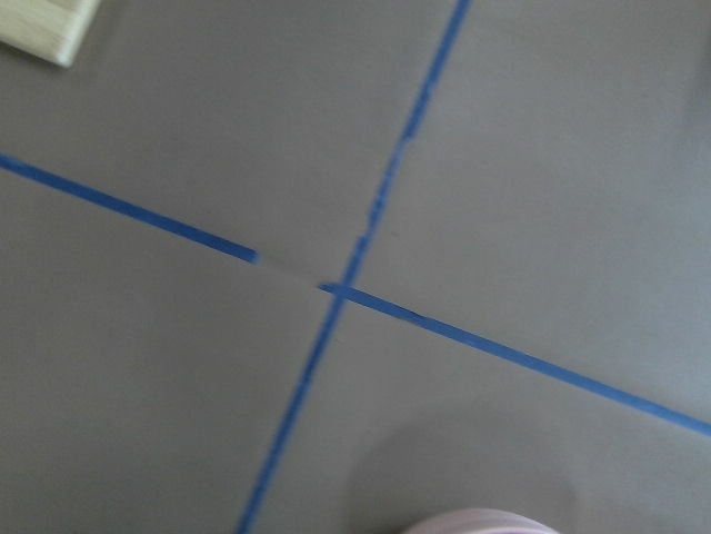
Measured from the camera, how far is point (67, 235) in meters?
0.379

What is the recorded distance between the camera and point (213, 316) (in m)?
0.393

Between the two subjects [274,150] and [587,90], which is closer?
[274,150]

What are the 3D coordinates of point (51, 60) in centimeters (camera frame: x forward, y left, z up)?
(36.7, 21.9, 14.7)

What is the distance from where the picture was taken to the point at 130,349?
386 millimetres

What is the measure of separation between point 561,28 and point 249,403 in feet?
1.288

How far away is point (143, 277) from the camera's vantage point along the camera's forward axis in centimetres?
38.6

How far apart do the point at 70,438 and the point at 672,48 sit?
57.6cm

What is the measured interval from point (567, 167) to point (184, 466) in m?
0.385

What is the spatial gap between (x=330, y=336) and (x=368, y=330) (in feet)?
0.099

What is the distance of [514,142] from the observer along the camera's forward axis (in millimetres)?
417

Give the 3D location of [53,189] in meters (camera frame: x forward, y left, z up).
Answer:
(0.378, 0.223, 0.056)

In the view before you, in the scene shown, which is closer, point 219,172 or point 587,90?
point 219,172

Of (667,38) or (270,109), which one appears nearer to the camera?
(270,109)

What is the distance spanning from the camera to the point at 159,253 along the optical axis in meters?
0.387

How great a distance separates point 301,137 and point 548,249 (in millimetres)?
219

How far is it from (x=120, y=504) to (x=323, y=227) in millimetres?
260

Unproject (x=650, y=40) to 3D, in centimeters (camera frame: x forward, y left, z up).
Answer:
(43.1, -24.7, 18.9)

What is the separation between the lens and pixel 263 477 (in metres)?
0.399

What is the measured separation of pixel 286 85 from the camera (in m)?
0.396

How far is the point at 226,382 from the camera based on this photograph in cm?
39.5
